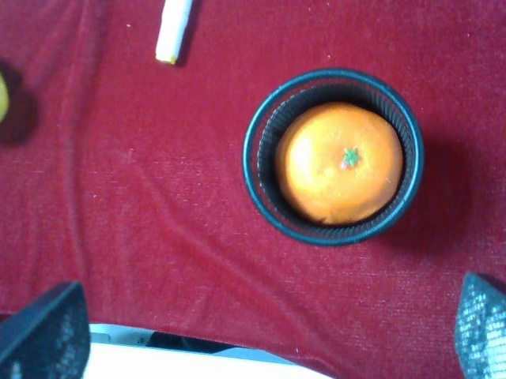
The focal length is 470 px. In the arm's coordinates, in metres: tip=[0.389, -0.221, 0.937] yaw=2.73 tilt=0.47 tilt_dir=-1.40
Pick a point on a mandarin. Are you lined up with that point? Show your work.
Mandarin: at (342, 161)
Going straight down, the gripper lands at: (326, 251)
Error right in the image ≈ 0.007 m
Error up in the image ≈ 0.047 m
Image right, in the arm's axes = (cos(yaw), sin(yaw)) = (cos(2.73), sin(2.73)) = (-0.916, 0.400)
Image up, in the arm's axes = (-sin(yaw), cos(yaw)) = (-0.400, -0.916)
Move = error right · image right + error up · image up = 0.007 · (-0.916, 0.400) + 0.047 · (-0.400, -0.916) = (-0.025, -0.040) m
Goal = tip + move = (0.389, -0.221) + (-0.025, -0.040) = (0.364, -0.261) m
Distance to move = √((-0.025)² + (-0.040)²) = 0.047 m
Lined up (within 0.02 m)? 0.047 ≥ 0.02, so no
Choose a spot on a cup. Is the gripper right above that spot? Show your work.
Cup: at (261, 169)
Going straight down, the gripper lands at: (326, 251)
Error right in the image ≈ -0.036 m
Error up in the image ≈ 0.043 m
Image right, in the arm's axes = (cos(yaw), sin(yaw)) = (cos(2.73), sin(2.73)) = (-0.916, 0.400)
Image up, in the arm's axes = (-sin(yaw), cos(yaw)) = (-0.400, -0.916)
Move = error right · image right + error up · image up = -0.036 · (-0.916, 0.400) + 0.043 · (-0.400, -0.916) = (0.016, -0.054) m
Goal = tip + move = (0.389, -0.221) + (0.016, -0.054) = (0.405, -0.275) m
Distance to move = √(0.016² + (-0.054)²) = 0.056 m
Lined up (within 0.02 m)? 0.056 ≥ 0.02, so no
